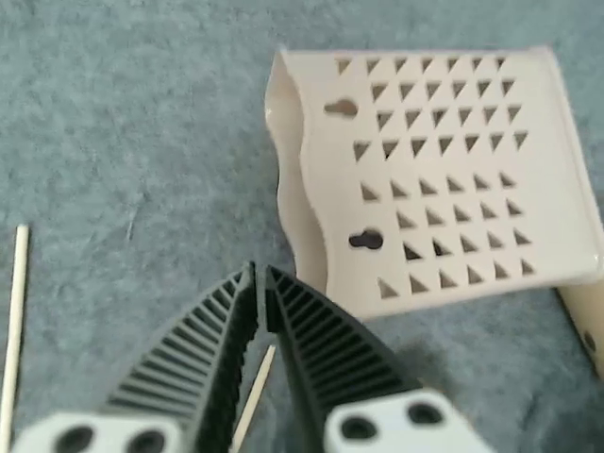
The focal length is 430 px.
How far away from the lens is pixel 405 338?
27.2 centimetres

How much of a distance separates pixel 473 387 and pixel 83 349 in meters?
0.237

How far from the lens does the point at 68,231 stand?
24.8 centimetres

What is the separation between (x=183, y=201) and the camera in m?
0.263

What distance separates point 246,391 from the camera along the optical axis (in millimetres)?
247

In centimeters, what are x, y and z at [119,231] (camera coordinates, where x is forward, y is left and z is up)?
(25.3, 10.7, -0.2)

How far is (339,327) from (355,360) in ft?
0.040

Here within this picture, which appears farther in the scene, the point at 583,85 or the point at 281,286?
the point at 583,85

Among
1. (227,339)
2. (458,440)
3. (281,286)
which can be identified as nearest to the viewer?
(458,440)

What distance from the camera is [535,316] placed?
0.290 m

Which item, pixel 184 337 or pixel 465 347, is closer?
pixel 184 337

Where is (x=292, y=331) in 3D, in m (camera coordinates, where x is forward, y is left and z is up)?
(0.103, 0.002, -0.025)

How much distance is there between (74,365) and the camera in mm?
235

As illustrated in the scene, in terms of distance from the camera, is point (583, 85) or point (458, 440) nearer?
point (458, 440)

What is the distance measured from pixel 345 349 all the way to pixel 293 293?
29 millimetres

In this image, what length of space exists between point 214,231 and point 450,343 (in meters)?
0.167

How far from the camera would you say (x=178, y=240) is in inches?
10.15

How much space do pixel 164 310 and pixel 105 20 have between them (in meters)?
0.190

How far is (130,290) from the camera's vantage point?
9.76 inches

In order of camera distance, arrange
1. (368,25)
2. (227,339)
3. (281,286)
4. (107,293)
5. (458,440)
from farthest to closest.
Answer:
(368,25) → (107,293) → (281,286) → (227,339) → (458,440)

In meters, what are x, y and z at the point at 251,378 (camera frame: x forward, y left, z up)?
(0.250, 0.029, -0.088)

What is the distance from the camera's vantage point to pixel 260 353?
0.254 meters

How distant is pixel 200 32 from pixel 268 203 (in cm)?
12.6
